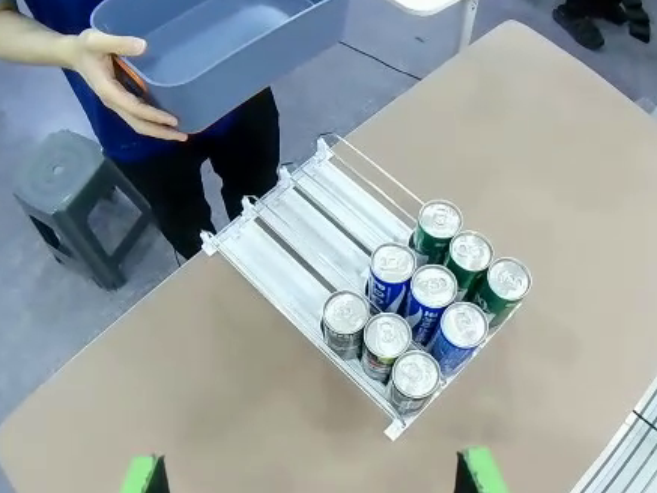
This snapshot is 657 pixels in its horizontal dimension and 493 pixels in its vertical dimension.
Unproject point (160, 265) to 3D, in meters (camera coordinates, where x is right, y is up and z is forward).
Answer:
(-0.561, -0.057, 1.749)

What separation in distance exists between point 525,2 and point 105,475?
267.4cm

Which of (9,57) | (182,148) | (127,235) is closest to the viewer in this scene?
(9,57)

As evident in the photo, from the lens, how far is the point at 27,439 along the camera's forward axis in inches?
25.31

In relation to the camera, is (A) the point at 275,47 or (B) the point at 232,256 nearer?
(A) the point at 275,47

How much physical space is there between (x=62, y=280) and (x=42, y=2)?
130.3 centimetres

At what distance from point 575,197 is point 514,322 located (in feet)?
0.795

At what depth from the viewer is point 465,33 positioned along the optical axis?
4.404ft

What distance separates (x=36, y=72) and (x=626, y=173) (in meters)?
2.437

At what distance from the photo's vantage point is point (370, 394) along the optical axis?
0.661 metres

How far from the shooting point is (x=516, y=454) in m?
0.627

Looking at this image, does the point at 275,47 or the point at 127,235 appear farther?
the point at 127,235

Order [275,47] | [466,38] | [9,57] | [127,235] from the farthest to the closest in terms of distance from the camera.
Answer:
[127,235] → [466,38] → [9,57] → [275,47]

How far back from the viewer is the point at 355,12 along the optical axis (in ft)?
7.675

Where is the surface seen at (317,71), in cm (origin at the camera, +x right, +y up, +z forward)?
(-4.1, 73.2, 218.5)

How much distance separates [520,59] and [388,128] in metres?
0.317

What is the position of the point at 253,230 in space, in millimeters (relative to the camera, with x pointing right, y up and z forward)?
(-107, 23, 772)

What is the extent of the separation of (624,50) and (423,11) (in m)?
1.827

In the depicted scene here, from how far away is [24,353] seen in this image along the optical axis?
1.602 m

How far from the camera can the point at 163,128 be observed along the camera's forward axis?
577 millimetres

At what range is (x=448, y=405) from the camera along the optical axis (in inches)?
25.95

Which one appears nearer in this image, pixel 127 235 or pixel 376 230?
pixel 376 230

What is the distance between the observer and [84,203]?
143.7cm
